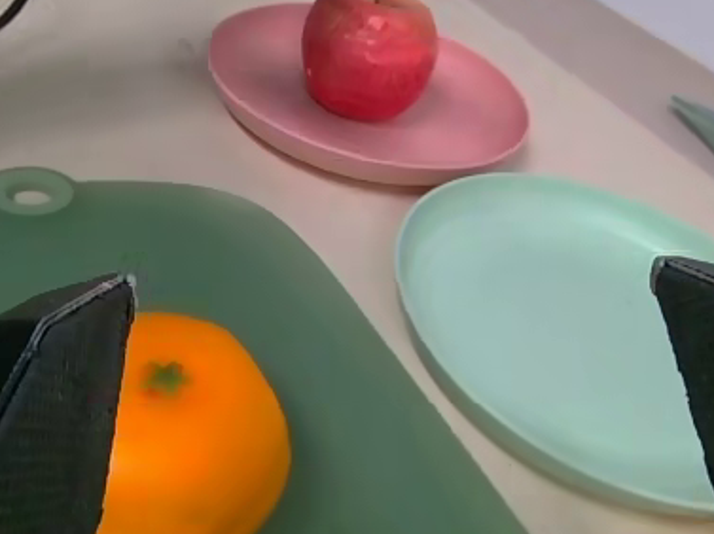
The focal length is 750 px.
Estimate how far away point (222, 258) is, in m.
0.32
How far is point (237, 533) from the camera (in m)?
0.19
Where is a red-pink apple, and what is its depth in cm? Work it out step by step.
Position in the image: (372, 50)
Opposite edges: (302, 52), (438, 52)
Apparent size = 438 − 302 = 136 px
Actual size ≈ 7.7 cm
Depth = focal length × actual size / apparent size = 750 × 7.7 / 136 = 42.5 cm
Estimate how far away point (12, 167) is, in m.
0.33
